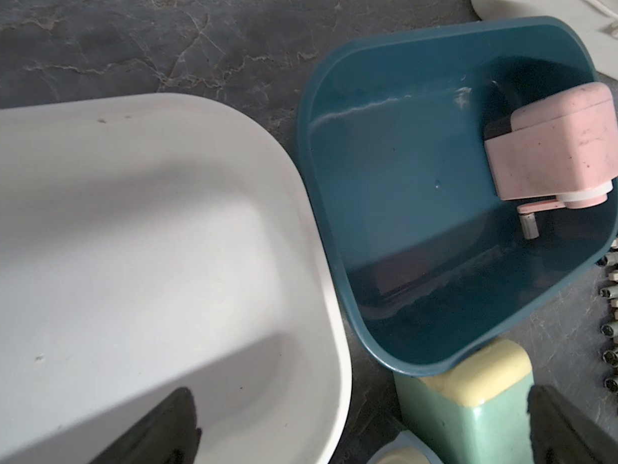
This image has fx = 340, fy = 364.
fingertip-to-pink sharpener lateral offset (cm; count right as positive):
+13.5
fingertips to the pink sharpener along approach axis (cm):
16.1
